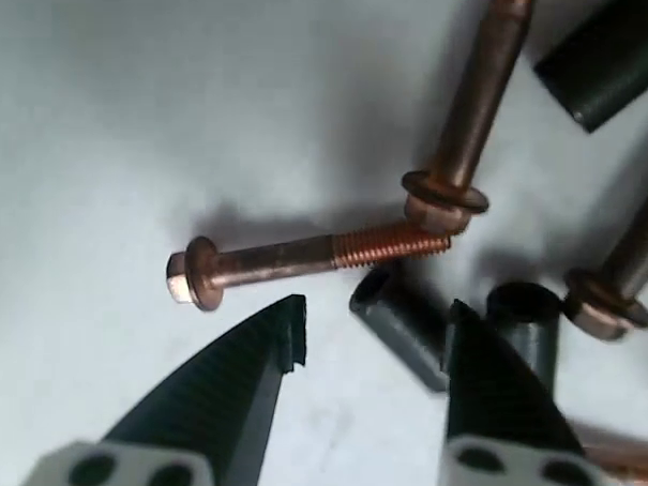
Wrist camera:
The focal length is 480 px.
- Estimate the distance from the camera to the copper bolt at x=295, y=259. Give it in centimetres.
= 11.8
- Estimate the distance from the camera to the black sleeve at x=400, y=317. Give it in centimetres.
= 12.3
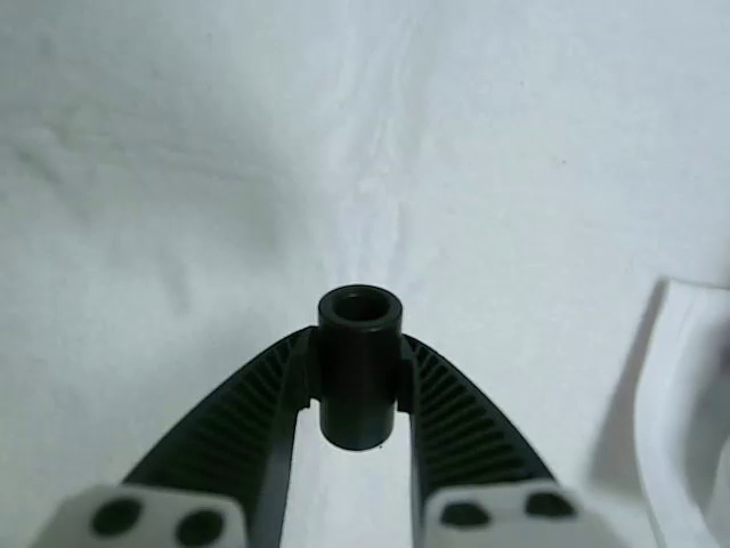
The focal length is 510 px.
- Estimate the distance from the camera to the held sleeve at x=362, y=331. Give it in centimetres.
= 11.8
- Estimate the distance from the camera to the spot at pixel x=606, y=300. Give it in centimetres.
= 18.5
